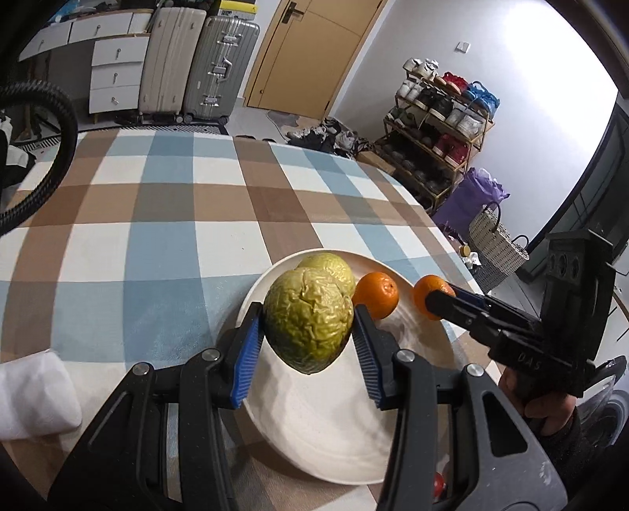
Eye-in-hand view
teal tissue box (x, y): teal tissue box not visible
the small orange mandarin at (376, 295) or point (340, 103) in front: the small orange mandarin at (376, 295)
